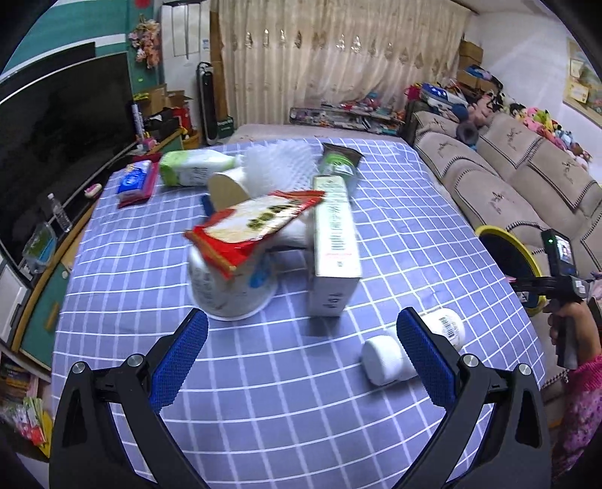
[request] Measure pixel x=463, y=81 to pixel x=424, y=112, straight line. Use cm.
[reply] 82
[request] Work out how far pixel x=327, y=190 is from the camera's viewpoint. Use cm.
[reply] 21
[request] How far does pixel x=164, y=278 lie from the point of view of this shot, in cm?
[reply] 22
